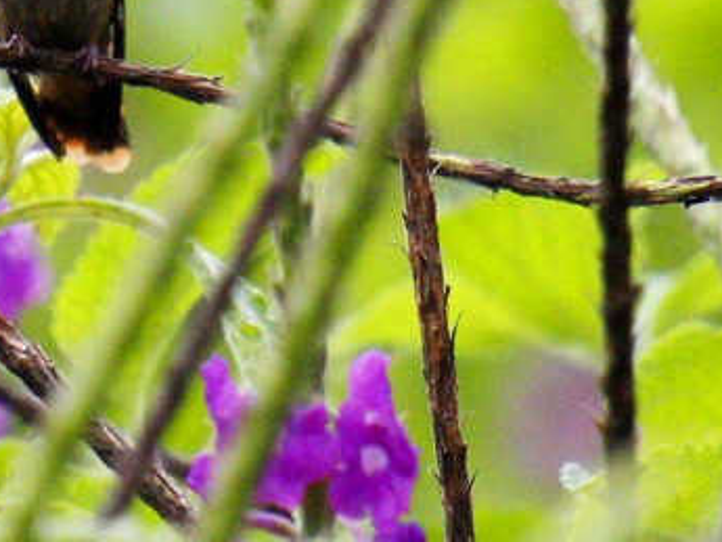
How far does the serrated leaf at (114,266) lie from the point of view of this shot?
Around 63.7 cm.

